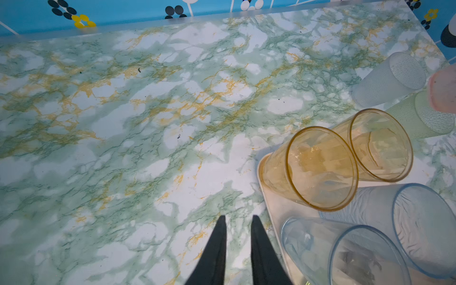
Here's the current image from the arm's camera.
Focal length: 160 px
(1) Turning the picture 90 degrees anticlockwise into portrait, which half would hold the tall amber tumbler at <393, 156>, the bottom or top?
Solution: Top
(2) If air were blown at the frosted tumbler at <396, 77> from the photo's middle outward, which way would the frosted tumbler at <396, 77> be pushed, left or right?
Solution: Right
